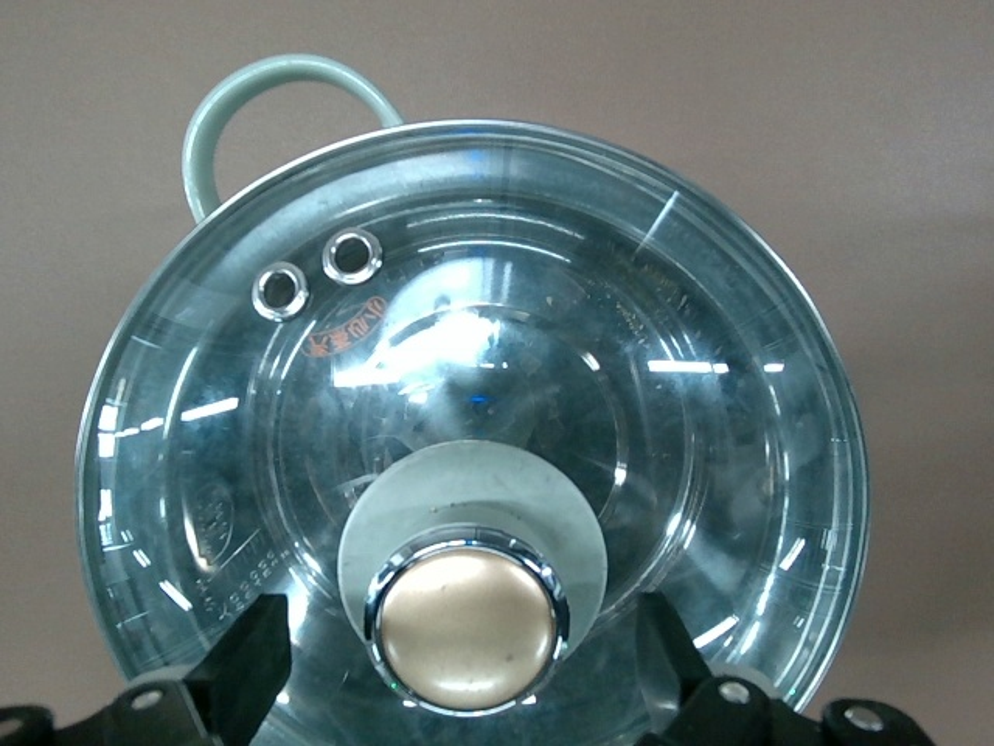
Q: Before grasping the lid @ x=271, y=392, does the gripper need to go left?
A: Yes.
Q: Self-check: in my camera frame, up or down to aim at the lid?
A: Up.
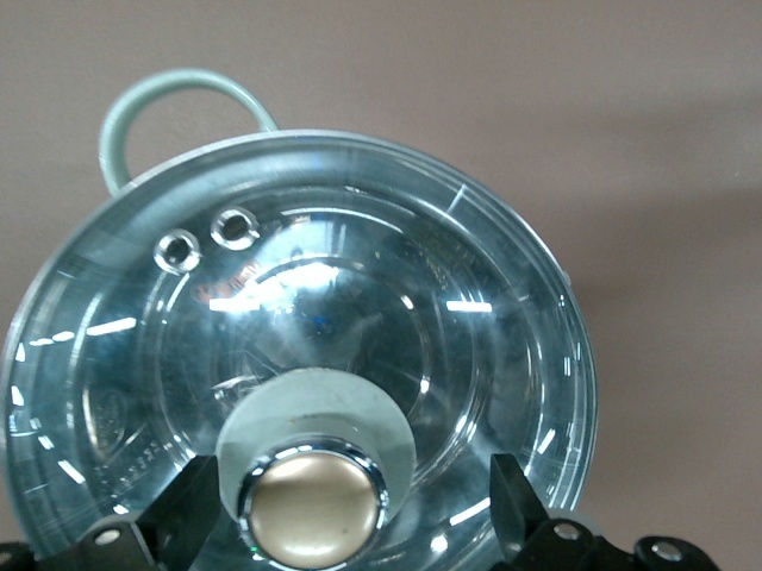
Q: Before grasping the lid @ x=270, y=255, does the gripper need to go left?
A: Yes.
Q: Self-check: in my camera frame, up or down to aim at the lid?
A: Up.
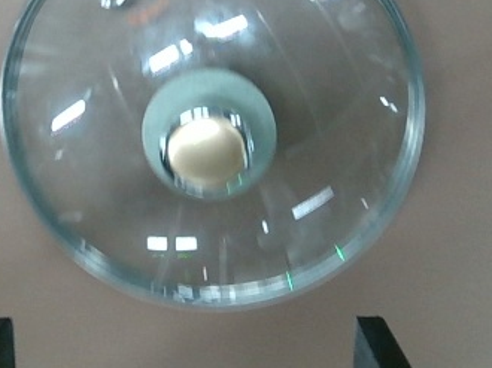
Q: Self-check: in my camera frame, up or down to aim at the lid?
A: Up.
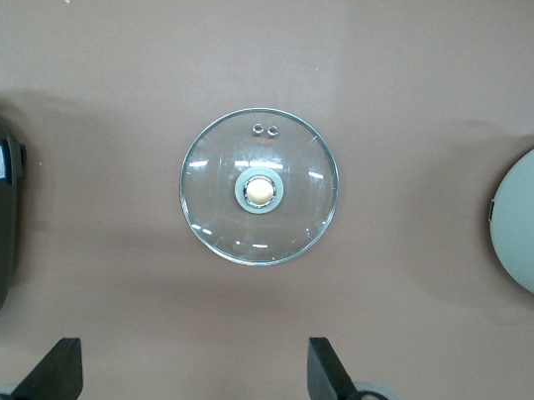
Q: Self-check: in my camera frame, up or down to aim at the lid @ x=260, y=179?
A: Up.
